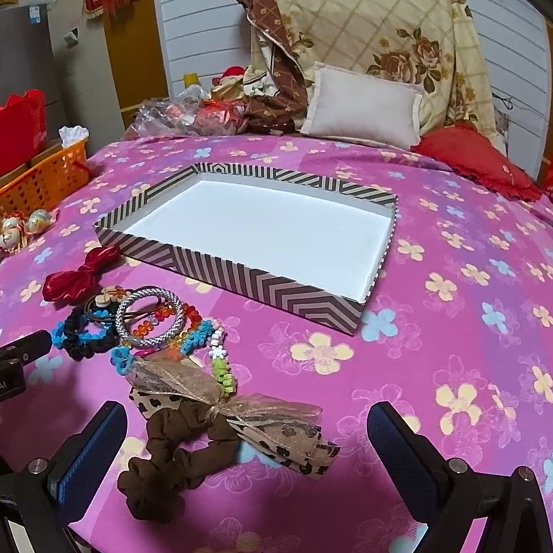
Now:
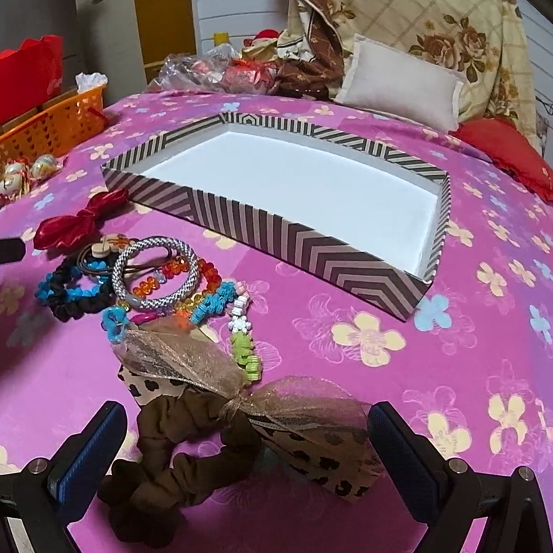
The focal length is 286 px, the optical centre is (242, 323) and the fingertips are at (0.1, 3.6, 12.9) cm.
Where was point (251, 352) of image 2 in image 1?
[227, 372]
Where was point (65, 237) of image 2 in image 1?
[70, 290]
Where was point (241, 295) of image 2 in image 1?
[217, 329]
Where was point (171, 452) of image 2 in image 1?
[173, 449]
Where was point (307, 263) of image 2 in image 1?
[268, 298]
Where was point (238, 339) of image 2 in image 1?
[217, 363]
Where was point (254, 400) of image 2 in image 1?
[229, 406]
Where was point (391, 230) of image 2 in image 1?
[342, 259]
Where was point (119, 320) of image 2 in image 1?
[124, 356]
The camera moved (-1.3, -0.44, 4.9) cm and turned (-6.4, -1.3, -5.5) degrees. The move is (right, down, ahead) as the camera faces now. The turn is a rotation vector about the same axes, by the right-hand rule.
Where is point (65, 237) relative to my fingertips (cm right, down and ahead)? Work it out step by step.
In image 1: (70, 290)
Lens distortion: too large to triangulate
Depth ~ 21.5 cm
Right of the camera ~ -16.1 cm
Down from the camera ~ -7.8 cm
Offset = (right, down, depth) - fingertips = (-16.1, -7.8, 21.5) - (0.1, 3.6, 12.9) = (-16.2, -11.4, 8.6) cm
Is that point where the fingertips would close? no
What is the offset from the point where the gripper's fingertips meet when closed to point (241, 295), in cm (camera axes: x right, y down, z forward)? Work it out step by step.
In image 1: (217, 329)
Lens distortion: small
Corrected for the turn = (217, 329) rotated by (6.4, 1.3, 5.5) degrees = (225, 295)
Disparity in x = 225 - 241 = -16 px
Pixels from centre = 225 - 242 = -17 px
Depth = (focal length * move right - pixels from centre * move ahead) / disparity = (286 * (-1.3) - (-17) * 4.9) / (-16) = (-371.8 - (-83.3)) / (-16) = -288.5 / (-16) = 18.0 cm
Right of the camera = (x - centre x) * depth / focal length = (241 - 242) * 18.0 / 286 = -0.1 cm
Down from the camera = (y - centre y) * depth / focal length = (295 - 323) * 18.0 / 286 = -1.8 cm
Offset = (right, down, depth) - fingertips = (-0.1, -1.8, 18.0) - (0.1, 3.6, 12.9) = (-0.2, -5.4, 5.1) cm
Is that point where the fingertips would close? no
